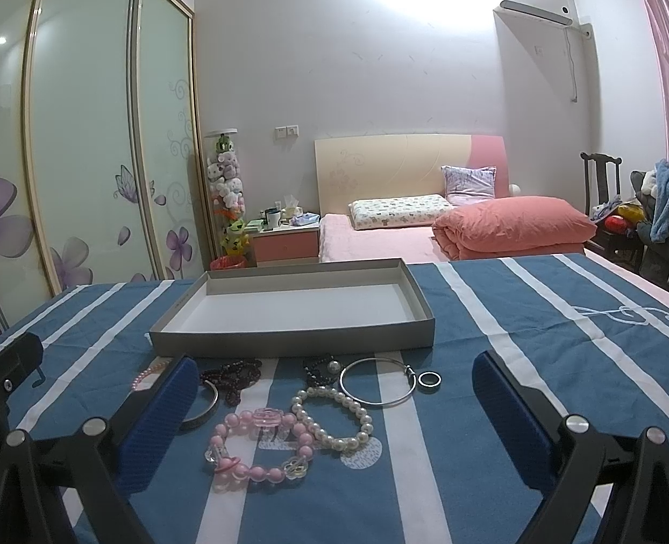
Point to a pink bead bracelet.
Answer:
[258, 452]

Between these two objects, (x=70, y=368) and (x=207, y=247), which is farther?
(x=207, y=247)

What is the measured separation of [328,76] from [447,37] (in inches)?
39.99

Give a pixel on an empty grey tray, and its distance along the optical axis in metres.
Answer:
(285, 336), 0.334 metres

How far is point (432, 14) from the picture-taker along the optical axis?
1.921m

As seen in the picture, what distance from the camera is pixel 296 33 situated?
1.986 m

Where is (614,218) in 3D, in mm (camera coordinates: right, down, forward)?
(1886, -346, 1611)

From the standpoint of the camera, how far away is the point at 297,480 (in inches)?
7.87

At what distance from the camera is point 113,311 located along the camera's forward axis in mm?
480

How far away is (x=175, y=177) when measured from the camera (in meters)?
1.893

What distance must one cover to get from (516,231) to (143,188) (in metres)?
1.807

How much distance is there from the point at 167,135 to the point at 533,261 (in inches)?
80.48

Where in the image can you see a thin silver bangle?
(379,382)

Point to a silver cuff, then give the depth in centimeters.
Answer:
(204, 409), 27.1 centimeters

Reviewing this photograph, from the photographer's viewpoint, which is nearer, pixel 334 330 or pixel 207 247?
pixel 334 330

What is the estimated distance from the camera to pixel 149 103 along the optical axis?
4.941 feet

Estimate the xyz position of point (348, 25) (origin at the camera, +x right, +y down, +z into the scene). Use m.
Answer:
(0.103, -1.841, 1.968)

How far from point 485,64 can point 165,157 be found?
2.462 m

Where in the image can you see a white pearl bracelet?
(339, 414)

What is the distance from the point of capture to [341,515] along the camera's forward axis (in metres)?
0.170

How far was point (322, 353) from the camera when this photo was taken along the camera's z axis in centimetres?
34.3

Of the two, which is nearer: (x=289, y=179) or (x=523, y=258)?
(x=523, y=258)

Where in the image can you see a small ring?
(430,380)
